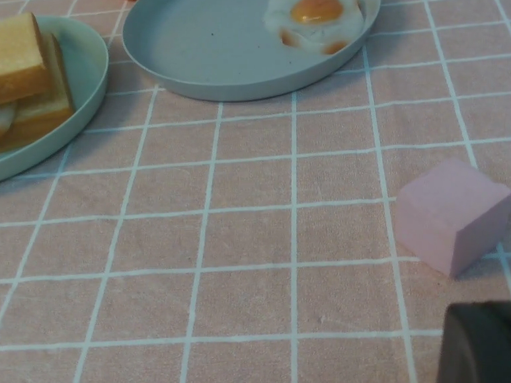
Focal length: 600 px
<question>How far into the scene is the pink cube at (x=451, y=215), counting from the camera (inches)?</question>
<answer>9.9</answer>
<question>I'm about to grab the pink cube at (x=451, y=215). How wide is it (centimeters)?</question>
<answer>5.0</answer>
